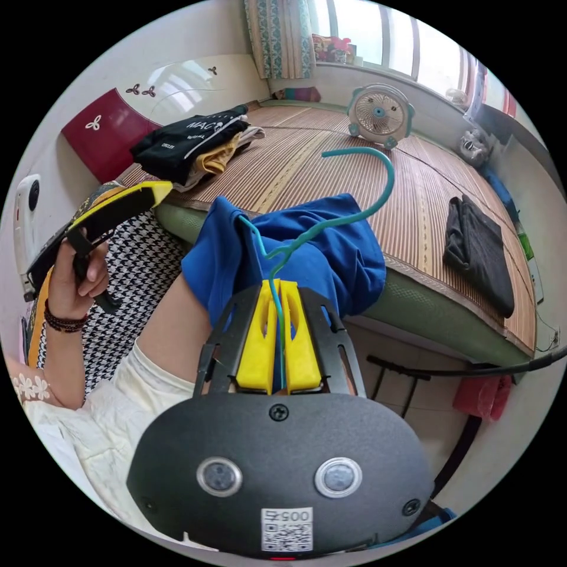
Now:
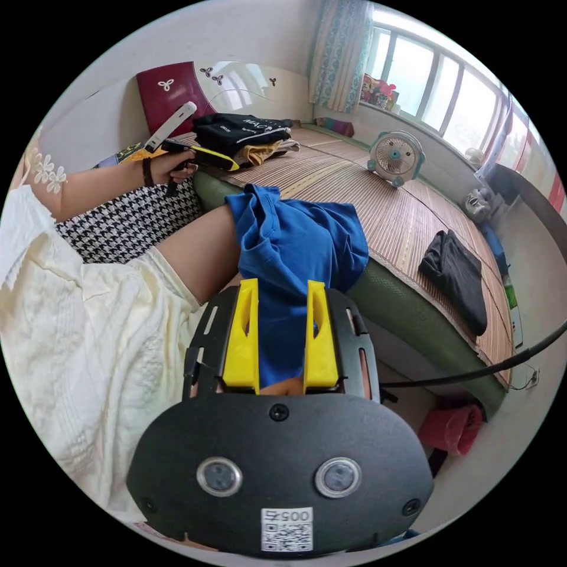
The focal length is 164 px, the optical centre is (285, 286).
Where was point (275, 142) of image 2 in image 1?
[232, 137]
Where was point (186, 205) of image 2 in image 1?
[160, 246]
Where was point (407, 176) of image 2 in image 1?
[399, 134]
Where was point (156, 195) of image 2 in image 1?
[123, 252]
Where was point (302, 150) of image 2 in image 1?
[268, 134]
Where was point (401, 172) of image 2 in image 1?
[391, 130]
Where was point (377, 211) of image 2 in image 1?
[379, 191]
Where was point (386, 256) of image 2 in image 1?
[406, 257]
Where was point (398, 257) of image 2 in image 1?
[419, 252]
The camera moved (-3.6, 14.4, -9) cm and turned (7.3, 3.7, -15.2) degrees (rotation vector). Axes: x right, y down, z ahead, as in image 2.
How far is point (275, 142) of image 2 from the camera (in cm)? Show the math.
In image 1: (232, 137)
Lens distortion: too large to triangulate
Depth ≈ 60.0 cm
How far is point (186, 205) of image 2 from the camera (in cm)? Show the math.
In image 1: (160, 246)
Lens distortion: too large to triangulate
Depth ≈ 60.9 cm
